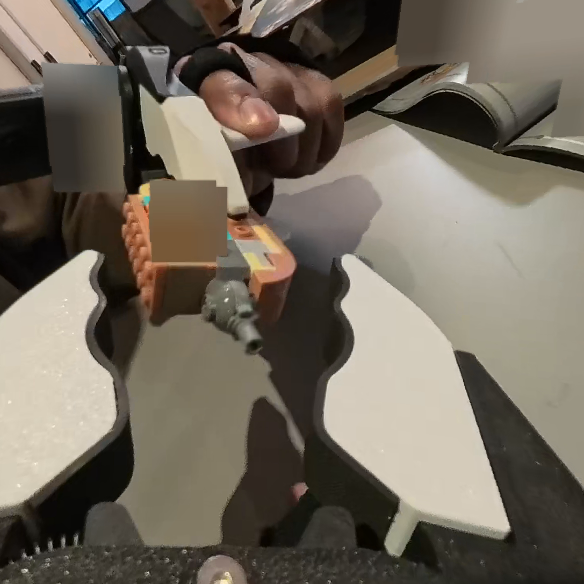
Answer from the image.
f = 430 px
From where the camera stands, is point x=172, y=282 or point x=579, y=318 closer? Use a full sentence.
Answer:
Depth-wise, of point x=172, y=282 and point x=579, y=318, the nearer is point x=172, y=282.
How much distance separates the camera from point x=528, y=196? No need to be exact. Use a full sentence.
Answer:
The z-distance from the camera to point x=528, y=196 is 24 cm.
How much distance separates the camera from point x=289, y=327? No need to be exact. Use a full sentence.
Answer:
The camera sees point x=289, y=327 at a depth of 26 cm.
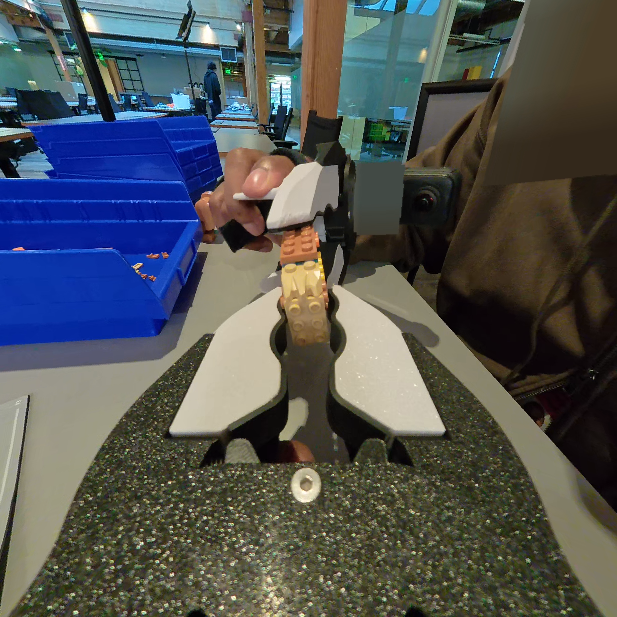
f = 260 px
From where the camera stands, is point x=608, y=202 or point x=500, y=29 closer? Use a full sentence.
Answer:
Depth-wise, of point x=608, y=202 and point x=500, y=29, the nearer is point x=608, y=202.
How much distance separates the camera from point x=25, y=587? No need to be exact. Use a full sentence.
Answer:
The z-distance from the camera to point x=25, y=587 is 13 cm.
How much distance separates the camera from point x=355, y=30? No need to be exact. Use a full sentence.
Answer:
The camera sees point x=355, y=30 at a depth of 387 cm.
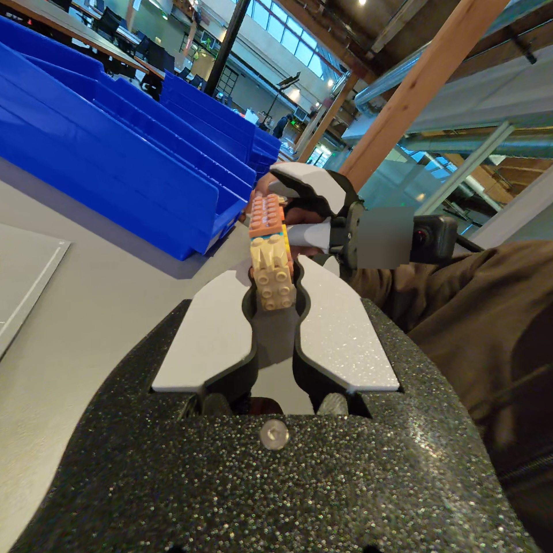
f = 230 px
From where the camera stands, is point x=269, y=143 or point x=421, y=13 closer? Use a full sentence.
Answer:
Depth-wise, of point x=269, y=143 and point x=421, y=13, the nearer is point x=269, y=143.
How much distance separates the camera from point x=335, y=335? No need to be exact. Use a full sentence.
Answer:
The z-distance from the camera to point x=335, y=335 is 8 cm.
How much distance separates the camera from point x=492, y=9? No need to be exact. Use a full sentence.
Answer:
The camera sees point x=492, y=9 at a depth of 120 cm.
